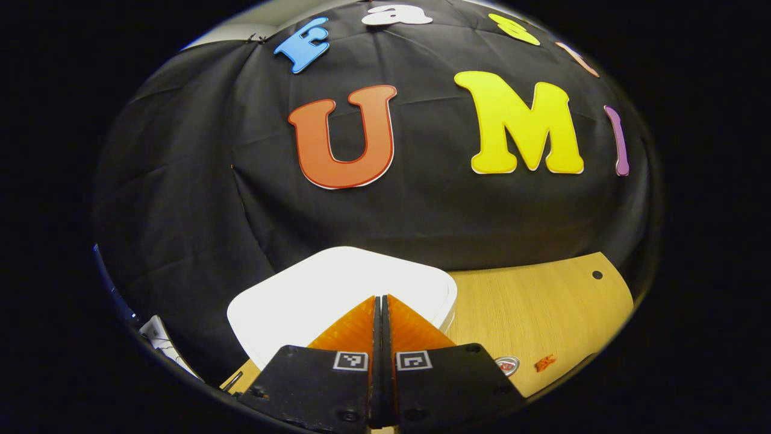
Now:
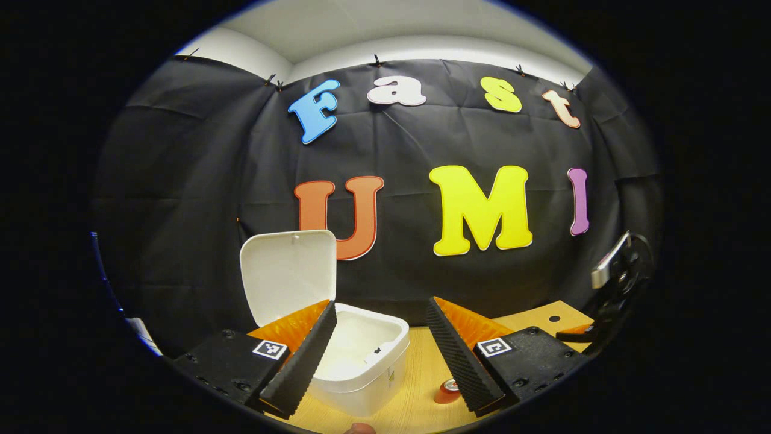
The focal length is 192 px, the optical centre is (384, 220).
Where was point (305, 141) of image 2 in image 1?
[295, 70]
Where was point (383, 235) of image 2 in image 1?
[403, 149]
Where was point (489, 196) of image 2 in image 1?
[532, 108]
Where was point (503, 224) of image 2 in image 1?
[552, 141]
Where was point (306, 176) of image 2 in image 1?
[301, 102]
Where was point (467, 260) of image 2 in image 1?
[513, 183]
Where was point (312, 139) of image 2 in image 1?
[304, 67]
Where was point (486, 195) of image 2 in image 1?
[529, 106]
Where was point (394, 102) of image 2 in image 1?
[395, 22]
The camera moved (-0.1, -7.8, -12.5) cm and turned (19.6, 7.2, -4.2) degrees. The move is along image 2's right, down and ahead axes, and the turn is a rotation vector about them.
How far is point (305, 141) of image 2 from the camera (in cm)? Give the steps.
In image 1: (295, 70)
Lens distortion: too large to triangulate
Depth by eye: about 63.0 cm
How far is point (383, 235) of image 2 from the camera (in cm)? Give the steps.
In image 1: (403, 149)
Lens distortion: too large to triangulate
Depth by eye: about 56.8 cm
